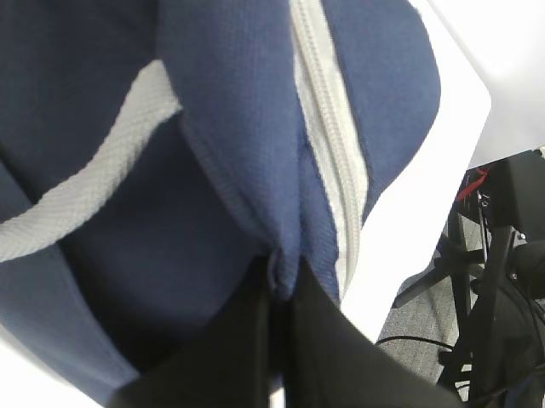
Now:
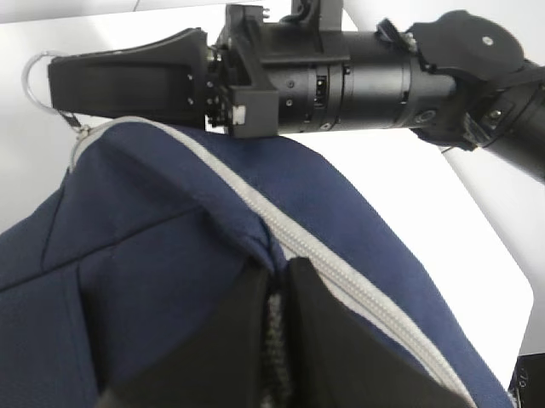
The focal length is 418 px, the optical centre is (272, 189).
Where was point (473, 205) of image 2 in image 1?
[436, 15]
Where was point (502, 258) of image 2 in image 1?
[464, 67]
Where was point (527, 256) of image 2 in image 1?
[488, 62]
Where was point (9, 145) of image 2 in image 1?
out of view
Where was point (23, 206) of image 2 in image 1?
out of view
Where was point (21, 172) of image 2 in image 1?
out of view
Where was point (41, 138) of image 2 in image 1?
out of view
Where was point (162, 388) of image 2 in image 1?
on the gripper
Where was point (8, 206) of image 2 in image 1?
out of view
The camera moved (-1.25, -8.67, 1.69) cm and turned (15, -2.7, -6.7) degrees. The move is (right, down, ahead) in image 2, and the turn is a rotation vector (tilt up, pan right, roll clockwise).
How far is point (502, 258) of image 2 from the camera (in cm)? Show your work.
In image 1: (464, 67)
Lens distortion: small
Without the rotation = (464, 67) rotated by (-15, 2.7, 6.7) degrees = (488, 202)
Shift in y = 202 - 258 = -56 px
Pixels from centre = 202 - 189 = 13 px
Depth = (focal length × move down - pixels from centre × move ahead) / shift = (418 × (-8.67) - 13 × 1.69) / (-56) = (-3624.06 - 21.97) / (-56) = -3646.03 / (-56) = 65.1 cm
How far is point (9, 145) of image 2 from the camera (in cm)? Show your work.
In image 1: out of view, so can't triangulate
Depth by eye ≈ 31.1 cm
